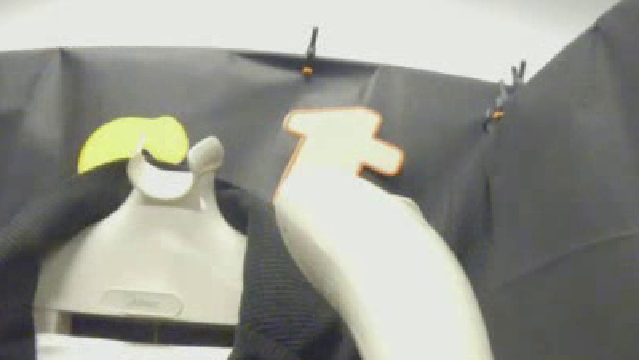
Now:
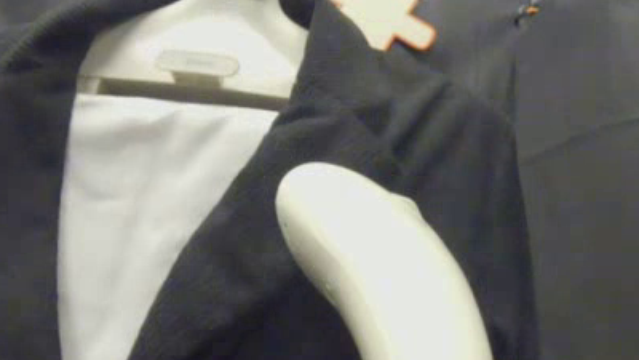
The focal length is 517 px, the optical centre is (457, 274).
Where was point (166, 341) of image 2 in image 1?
out of view
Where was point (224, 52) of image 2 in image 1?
[164, 290]
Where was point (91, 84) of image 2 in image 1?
[49, 317]
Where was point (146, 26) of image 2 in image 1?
[87, 248]
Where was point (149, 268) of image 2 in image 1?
out of view
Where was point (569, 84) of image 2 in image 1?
[540, 196]
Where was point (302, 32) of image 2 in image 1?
[239, 242]
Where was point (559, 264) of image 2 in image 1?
out of view
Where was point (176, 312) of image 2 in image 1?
out of view
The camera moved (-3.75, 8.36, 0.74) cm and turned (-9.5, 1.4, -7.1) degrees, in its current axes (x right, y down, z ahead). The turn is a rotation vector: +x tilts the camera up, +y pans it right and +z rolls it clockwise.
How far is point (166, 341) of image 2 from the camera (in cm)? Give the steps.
Match in image 1: out of view, so can't triangulate
Depth by eye ≈ 20.1 cm
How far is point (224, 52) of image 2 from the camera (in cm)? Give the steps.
Match in image 1: (164, 290)
Lens distortion: too large to triangulate
Depth by eye ≈ 25.2 cm
